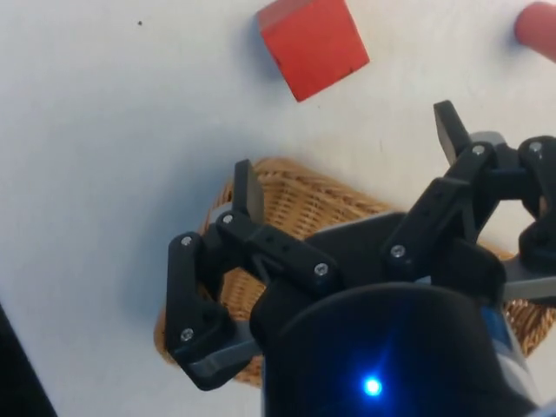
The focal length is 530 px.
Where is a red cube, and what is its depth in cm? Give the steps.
Location: (313, 43)
Edges: (273, 59), (352, 16)
Apparent size = sqrt((352 - 273)^2 + (59 - 16)^2) = 90 px
Actual size ≈ 5.0 cm
Depth = focal length * actual size / apparent size = 530 * 5.0 / 90 = 29.4 cm
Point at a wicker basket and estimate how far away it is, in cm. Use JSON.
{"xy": [295, 199], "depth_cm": 40.7}
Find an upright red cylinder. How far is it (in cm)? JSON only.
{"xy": [537, 25], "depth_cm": 33.9}
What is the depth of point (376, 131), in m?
0.40
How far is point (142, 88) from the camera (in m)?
0.37
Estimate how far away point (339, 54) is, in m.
0.31
